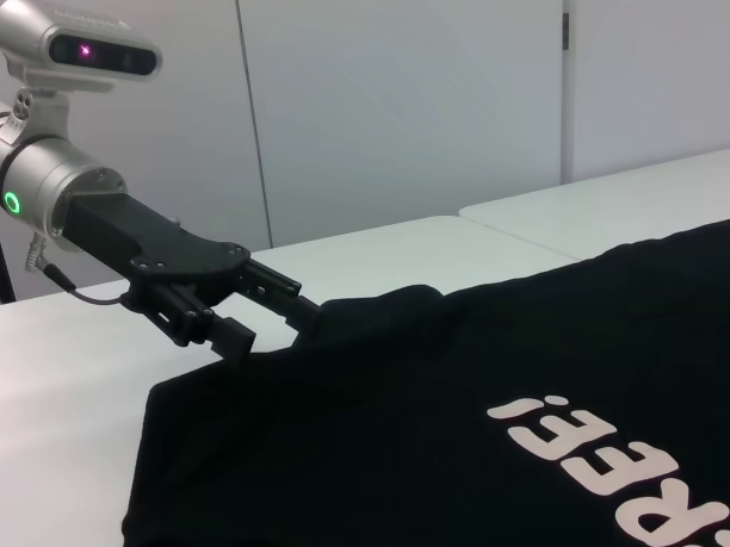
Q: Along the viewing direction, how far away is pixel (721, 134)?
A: About 106.5 centimeters.
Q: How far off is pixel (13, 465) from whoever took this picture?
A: About 42.6 centimeters.
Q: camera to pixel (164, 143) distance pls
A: About 75.6 centimeters.
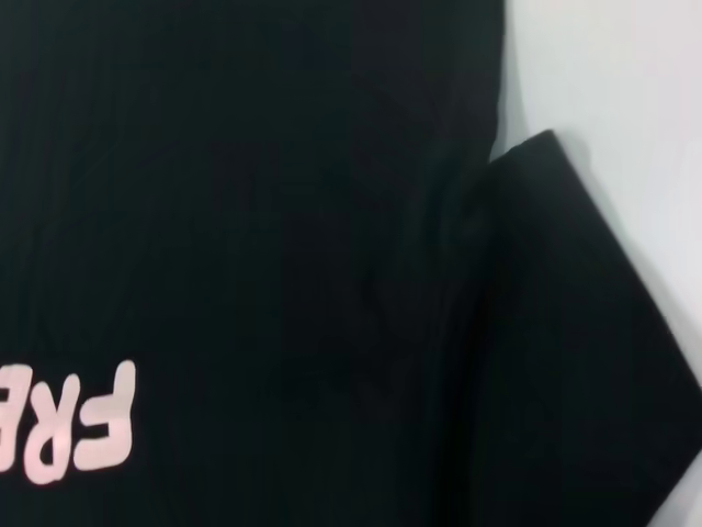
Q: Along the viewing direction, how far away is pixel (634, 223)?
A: About 21.8 centimeters.
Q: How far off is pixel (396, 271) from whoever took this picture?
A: About 25.4 centimeters.
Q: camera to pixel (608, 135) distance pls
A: About 23.2 centimeters.
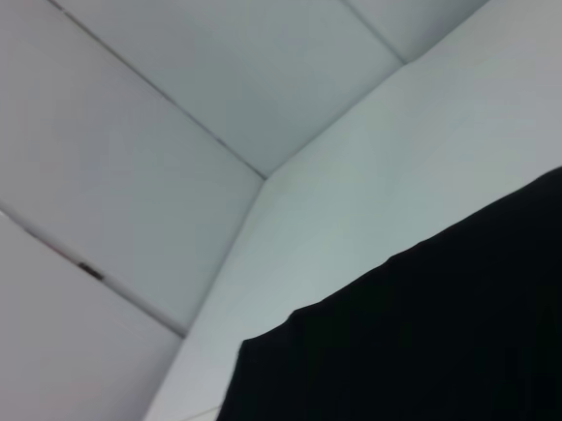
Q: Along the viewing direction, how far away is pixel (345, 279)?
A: About 65.0 centimeters.
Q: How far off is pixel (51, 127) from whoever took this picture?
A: About 101.0 centimeters.
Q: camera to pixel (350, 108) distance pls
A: About 109.8 centimeters.
